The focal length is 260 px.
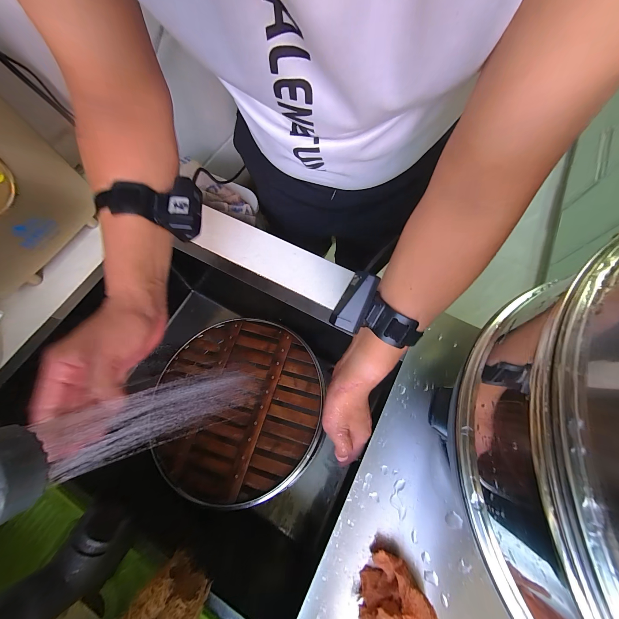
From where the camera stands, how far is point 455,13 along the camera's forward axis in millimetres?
139

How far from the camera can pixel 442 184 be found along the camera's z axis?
0.236m

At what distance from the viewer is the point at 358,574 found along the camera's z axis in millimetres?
299

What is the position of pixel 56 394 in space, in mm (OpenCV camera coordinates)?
(-233, 78, 239)

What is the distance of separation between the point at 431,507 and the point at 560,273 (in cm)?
122.2

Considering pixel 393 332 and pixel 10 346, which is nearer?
pixel 393 332

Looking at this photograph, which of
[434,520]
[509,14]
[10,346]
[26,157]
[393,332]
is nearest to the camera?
[509,14]

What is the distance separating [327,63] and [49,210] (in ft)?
1.561

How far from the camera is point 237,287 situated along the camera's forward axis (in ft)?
2.271

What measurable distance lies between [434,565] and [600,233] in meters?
1.337

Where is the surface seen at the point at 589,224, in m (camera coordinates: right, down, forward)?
(1.127, -0.344, 1.047)

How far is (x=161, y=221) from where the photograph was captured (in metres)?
0.291

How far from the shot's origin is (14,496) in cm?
13.4

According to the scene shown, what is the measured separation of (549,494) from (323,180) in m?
0.369

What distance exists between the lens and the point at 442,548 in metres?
0.304

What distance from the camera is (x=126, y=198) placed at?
0.272m

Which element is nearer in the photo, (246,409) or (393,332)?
(393,332)

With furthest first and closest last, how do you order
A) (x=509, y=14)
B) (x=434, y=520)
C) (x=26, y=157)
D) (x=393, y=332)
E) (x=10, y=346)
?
(x=10, y=346), (x=26, y=157), (x=434, y=520), (x=393, y=332), (x=509, y=14)

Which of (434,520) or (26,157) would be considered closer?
(434,520)

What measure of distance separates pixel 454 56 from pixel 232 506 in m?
0.553

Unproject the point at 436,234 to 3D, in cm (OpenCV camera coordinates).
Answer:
(12.0, -7.1, 24.6)

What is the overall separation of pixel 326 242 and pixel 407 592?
0.712m

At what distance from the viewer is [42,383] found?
0.762 ft
